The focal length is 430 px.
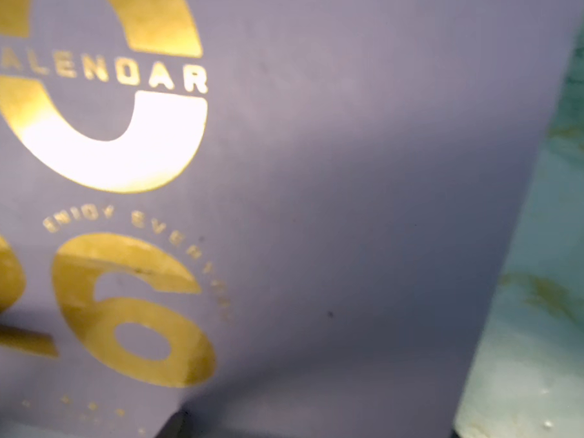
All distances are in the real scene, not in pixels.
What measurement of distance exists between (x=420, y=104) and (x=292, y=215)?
0.023 metres

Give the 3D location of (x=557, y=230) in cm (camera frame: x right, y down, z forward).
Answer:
(6.8, 0.3, 11.2)

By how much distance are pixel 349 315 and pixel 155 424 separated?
2.24 inches

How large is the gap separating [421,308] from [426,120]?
27mm

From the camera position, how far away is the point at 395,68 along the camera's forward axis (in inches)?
1.96

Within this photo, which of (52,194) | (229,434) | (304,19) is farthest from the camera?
(229,434)

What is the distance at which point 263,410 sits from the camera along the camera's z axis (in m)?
0.086

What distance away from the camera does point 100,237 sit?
0.242 ft

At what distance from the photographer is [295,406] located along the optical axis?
83 millimetres

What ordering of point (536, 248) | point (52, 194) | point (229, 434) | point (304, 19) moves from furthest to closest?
1. point (536, 248)
2. point (229, 434)
3. point (52, 194)
4. point (304, 19)

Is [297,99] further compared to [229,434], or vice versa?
[229,434]

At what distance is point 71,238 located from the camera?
75mm

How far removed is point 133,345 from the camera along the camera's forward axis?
8.7cm

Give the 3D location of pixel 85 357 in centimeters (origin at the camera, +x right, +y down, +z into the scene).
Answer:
(-4.3, 2.7, 9.3)

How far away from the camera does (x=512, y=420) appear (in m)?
0.122

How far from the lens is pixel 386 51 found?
0.162 ft

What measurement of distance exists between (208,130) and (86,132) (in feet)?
0.064

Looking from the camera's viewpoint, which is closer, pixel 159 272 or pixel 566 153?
pixel 159 272

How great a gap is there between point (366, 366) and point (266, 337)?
0.017 m

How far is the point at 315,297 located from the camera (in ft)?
0.227

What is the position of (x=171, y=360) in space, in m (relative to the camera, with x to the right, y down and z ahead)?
(-0.023, 0.025, 0.086)

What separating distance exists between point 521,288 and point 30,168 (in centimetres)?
11.7
